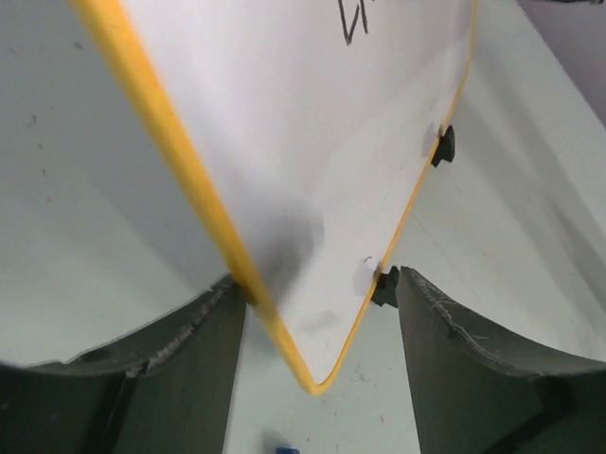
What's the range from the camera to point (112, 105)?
24.6 centimetres
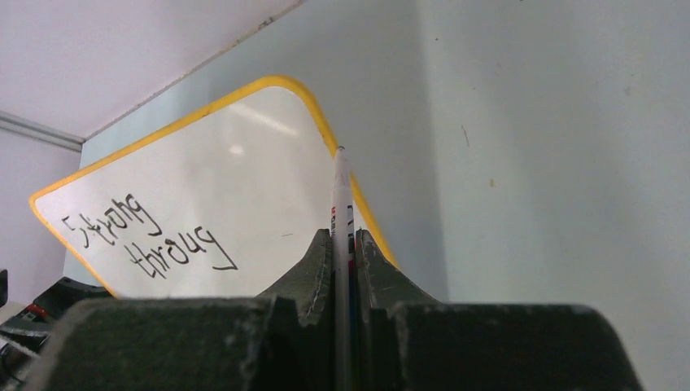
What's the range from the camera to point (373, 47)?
46.1 centimetres
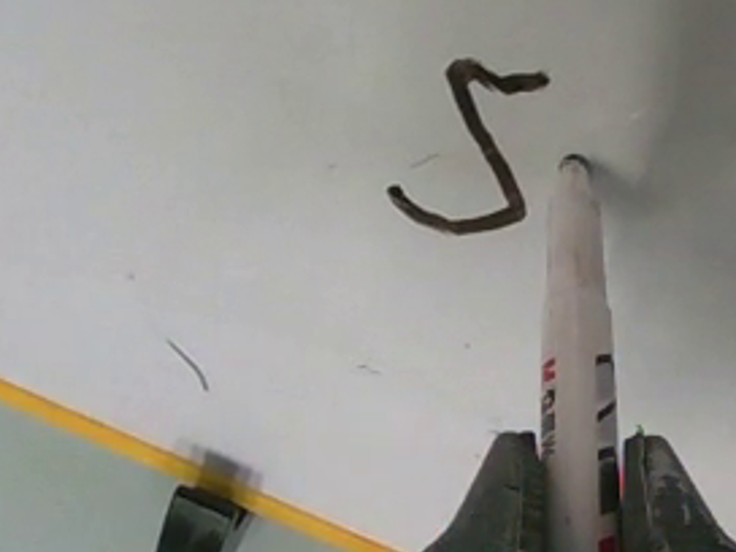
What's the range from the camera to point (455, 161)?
18.9 centimetres
